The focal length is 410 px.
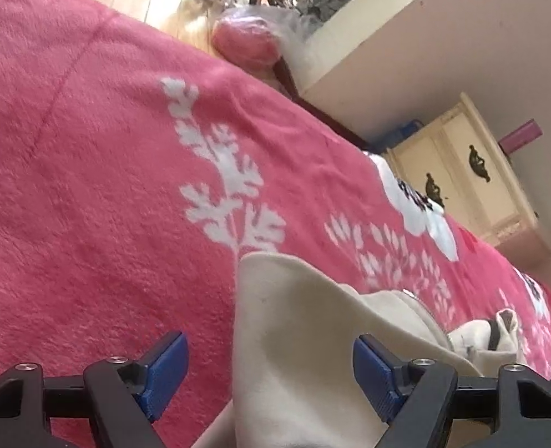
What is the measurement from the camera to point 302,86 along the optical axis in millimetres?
1526

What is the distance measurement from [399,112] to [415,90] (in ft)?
0.411

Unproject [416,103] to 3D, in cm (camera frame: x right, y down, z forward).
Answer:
(56.1, -48.5, 155.2)

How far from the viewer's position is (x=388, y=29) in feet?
4.259

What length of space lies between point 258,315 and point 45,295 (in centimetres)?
8.8

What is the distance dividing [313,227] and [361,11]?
1374 millimetres

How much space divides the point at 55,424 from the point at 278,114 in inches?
11.74

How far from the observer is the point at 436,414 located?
0.074 metres

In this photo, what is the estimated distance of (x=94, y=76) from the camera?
22.1 centimetres

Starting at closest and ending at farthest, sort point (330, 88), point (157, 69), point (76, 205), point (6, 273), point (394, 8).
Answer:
point (6, 273) → point (76, 205) → point (157, 69) → point (394, 8) → point (330, 88)

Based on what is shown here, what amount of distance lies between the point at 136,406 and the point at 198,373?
0.108m

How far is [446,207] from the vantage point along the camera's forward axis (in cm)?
131.6

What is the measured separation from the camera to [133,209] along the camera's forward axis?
7.87 inches

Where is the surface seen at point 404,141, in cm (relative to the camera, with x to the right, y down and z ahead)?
(49.6, -31.9, 153.0)

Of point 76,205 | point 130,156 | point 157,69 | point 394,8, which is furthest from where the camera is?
point 394,8

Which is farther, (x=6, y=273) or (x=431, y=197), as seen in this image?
(x=431, y=197)

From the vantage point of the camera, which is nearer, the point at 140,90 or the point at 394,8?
the point at 140,90

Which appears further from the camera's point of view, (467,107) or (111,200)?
(467,107)

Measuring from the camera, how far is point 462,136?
1.336 metres

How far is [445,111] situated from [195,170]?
5.206ft

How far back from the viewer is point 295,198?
302 mm

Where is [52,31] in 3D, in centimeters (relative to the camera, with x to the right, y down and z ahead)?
(-13.6, -12.0, 21.1)

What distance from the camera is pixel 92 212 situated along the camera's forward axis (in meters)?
0.182
